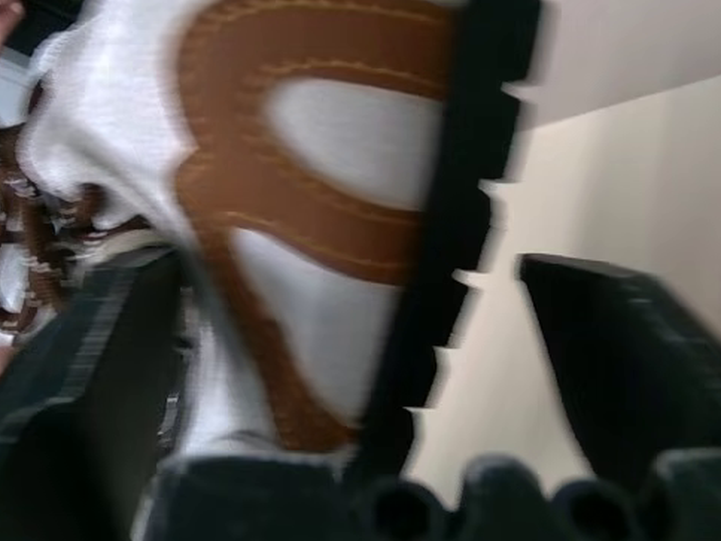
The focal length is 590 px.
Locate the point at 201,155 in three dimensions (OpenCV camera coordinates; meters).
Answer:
(-0.023, -0.017, 0.085)

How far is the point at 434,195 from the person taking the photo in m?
0.086

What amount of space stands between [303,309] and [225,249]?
1.5cm

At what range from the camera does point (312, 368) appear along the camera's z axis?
0.092 meters

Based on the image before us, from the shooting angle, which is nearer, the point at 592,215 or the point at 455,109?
the point at 455,109

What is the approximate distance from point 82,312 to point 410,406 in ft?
0.174

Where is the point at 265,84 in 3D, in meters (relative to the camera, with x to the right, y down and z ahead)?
(-0.013, -0.025, 0.078)

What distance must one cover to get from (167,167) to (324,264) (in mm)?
28

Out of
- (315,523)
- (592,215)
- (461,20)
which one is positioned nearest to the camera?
(315,523)

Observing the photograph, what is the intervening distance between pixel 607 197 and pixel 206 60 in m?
0.230

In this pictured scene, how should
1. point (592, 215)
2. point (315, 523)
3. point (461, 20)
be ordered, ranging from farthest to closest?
point (592, 215), point (461, 20), point (315, 523)

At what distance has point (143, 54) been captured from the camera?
8.3 centimetres

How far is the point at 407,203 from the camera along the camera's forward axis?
0.086 m

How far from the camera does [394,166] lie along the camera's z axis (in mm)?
83

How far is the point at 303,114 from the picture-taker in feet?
0.261

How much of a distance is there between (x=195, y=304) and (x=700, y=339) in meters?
0.069

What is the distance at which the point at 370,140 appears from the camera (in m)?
0.081

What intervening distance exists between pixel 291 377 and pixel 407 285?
0.077 feet

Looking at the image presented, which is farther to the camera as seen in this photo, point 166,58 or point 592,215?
point 592,215

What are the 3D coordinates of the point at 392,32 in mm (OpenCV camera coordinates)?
(4, -31, 76)

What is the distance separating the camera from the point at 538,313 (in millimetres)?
106

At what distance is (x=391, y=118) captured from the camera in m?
0.080
